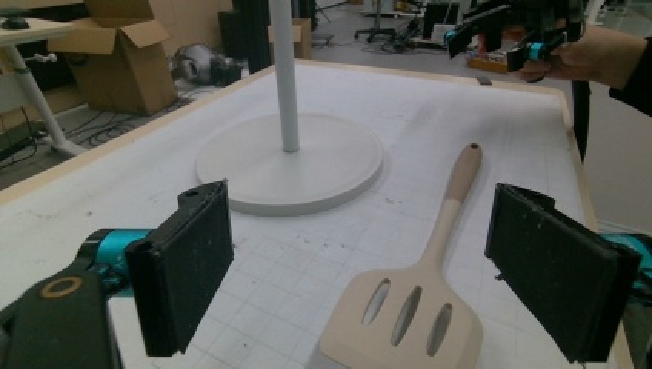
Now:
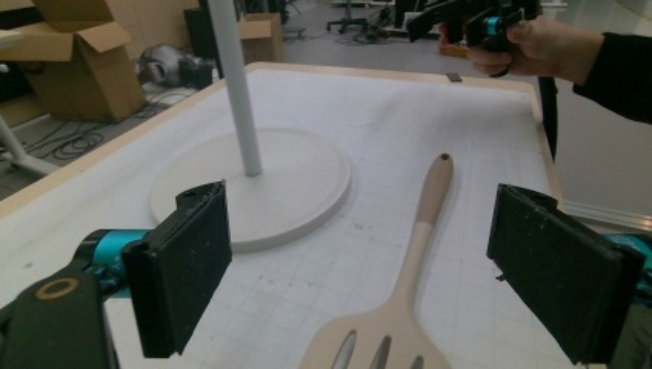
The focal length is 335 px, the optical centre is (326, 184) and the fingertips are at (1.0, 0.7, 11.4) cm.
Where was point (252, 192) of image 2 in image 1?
[290, 166]
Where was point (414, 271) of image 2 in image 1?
[442, 240]
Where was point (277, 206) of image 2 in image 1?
[313, 179]
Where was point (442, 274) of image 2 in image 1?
[469, 245]
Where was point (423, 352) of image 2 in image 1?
[452, 302]
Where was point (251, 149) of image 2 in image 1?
[291, 128]
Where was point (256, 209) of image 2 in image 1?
[293, 180]
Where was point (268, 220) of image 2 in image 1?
[304, 189]
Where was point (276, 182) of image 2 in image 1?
[311, 158]
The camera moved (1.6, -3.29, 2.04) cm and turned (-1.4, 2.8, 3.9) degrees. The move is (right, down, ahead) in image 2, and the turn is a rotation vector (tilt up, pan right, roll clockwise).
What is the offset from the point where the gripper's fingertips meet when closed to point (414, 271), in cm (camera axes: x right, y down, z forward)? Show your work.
Same point in image 1: (442, 240)
Lens distortion: small
Without the rotation = (442, 240) rotated by (1.4, -2.8, -3.9) degrees = (427, 224)
Shift in y = 224 − 271 = -47 px
Pixels from centre = 224 − 184 = 40 px
Depth = (focal length × move down − pixels from centre × move ahead) / shift = (335 × (-3.29) − 40 × 2.04) / (-47) = (-1102.15 − 81.6) / (-47) = -1183.75 / (-47) = 25.2 cm
Right of the camera = (x − centre x) × depth / focal length = (414 − 326) × 25.2 / 335 = 6.6 cm
Down from the camera = (y − centre y) × depth / focal length = (271 − 184) × 25.2 / 335 = 6.5 cm
Offset = (right, down, depth) − fingertips = (6.6, 6.5, 25.2) − (1.0, 0.7, 11.4) = (5.6, 5.8, 13.8) cm
Between the fingers? no
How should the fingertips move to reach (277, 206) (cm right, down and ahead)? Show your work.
Same point in image 1: (313, 179)
Lens distortion: small
Without the rotation = (313, 179) rotated by (1.4, -2.8, -3.9) degrees = (296, 172)
Shift in y = 172 − 206 = -34 px
Pixels from centre = 172 − 184 = -12 px
Depth = (focal length × move down − pixels from centre × move ahead) / shift = (335 × (-3.29) − (-12) × 2.04) / (-34) = (-1102.15 − (-24.48)) / (-34) = -1077.67 / (-34) = 31.7 cm
Right of the camera = (x − centre x) × depth / focal length = (277 − 326) × 31.7 / 335 = -4.6 cm
Down from the camera = (y − centre y) × depth / focal length = (206 − 184) × 31.7 / 335 = 2.1 cm
Offset = (right, down, depth) − fingertips = (-4.6, 2.1, 31.7) − (1.0, 0.7, 11.4) = (-5.6, 1.4, 20.3) cm
Between the fingers? no
